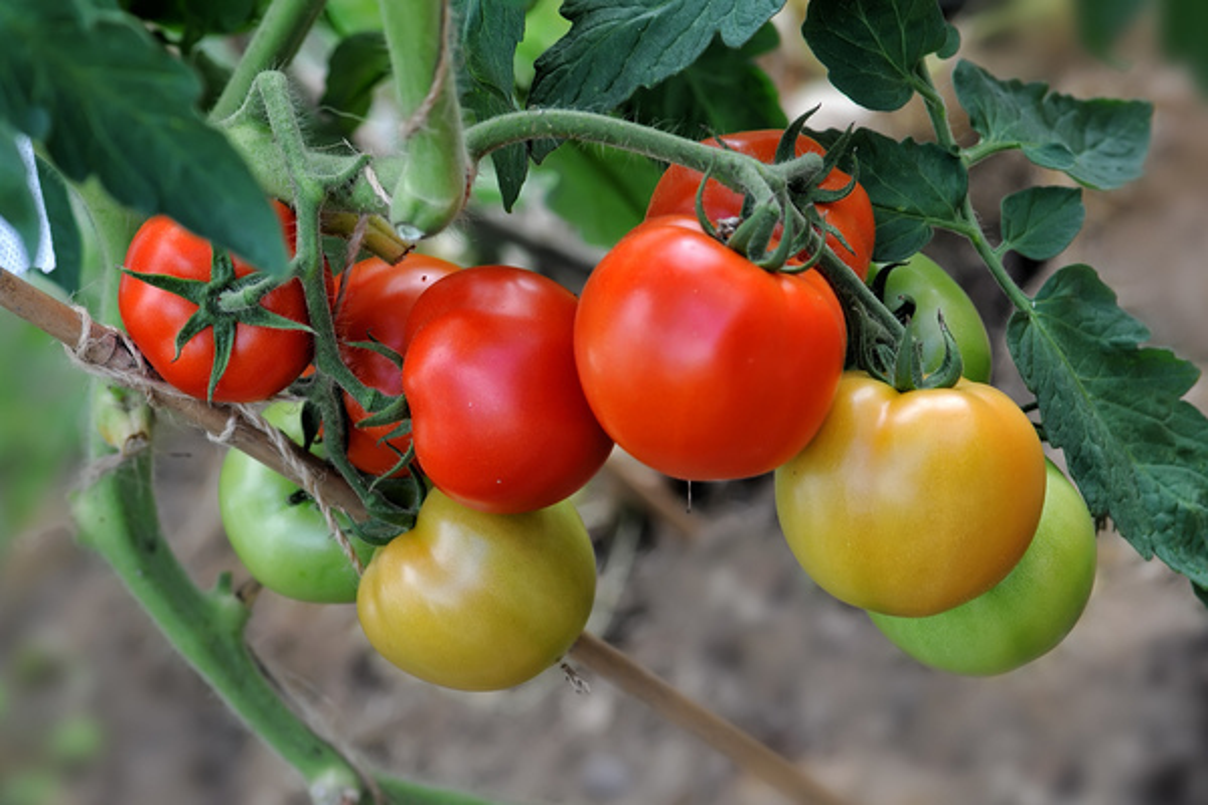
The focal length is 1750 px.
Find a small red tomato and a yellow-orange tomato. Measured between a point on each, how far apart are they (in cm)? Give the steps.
Small red tomato: pixel (174, 310), depth ≈ 46.1 cm
Yellow-orange tomato: pixel (913, 496), depth ≈ 44.4 cm
Gap in the image plane ≈ 19.7 cm
Depth gap = 46.1 − 44.4 = 1.7 cm
Total distance = √(gap in the image plane² + depth gap²) = √(19.7² + 1.7²) = 19.8 cm
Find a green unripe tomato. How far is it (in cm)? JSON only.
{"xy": [1013, 598], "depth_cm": 50.5}
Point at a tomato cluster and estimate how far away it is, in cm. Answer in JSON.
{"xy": [653, 397], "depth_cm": 42.4}
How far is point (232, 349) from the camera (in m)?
0.454
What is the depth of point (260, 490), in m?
0.574
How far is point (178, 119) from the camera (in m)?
0.379
